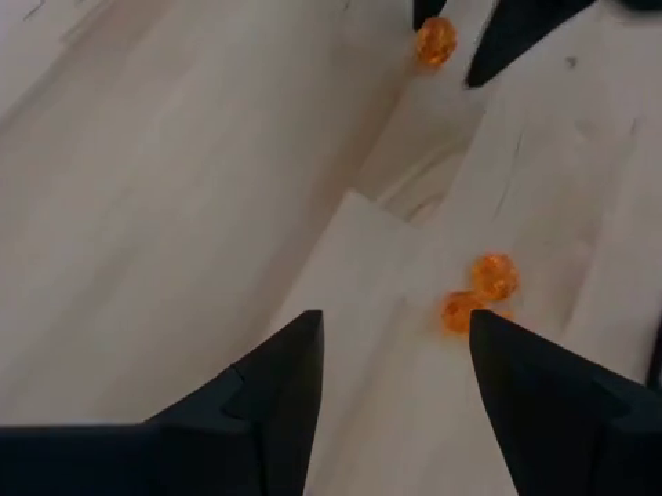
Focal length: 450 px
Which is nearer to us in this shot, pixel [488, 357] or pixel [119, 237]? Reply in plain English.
The nearer one is pixel [488, 357].
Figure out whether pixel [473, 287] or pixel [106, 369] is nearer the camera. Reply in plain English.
Pixel [106, 369] is closest.
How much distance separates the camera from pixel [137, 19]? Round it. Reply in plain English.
Roughly 22 centimeters.
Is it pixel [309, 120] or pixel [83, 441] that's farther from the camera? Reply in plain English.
Probably pixel [309, 120].
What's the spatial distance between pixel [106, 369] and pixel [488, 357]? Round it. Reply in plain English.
Looks like 15 centimeters.
